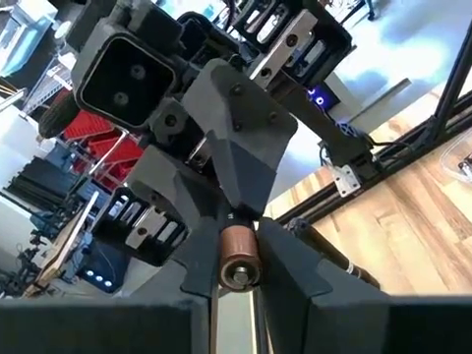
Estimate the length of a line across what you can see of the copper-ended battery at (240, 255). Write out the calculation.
True span: about 1.9 cm
Endpoints: (239, 291), (242, 226)
Apparent span = sqrt((242 - 239)^2 + (291 - 226)^2) = 65 px
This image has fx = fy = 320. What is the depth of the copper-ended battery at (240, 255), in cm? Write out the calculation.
Depth = focal length * true span / apparent span = 320 * 1.9 / 65 = 9.4 cm
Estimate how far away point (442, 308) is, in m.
0.04
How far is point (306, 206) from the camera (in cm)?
98.3
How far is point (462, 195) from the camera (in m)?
0.61
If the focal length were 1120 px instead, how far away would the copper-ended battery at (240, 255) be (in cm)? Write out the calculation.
Depth = focal length * true span / apparent span = 1120 * 1.9 / 65 = 32.7 cm
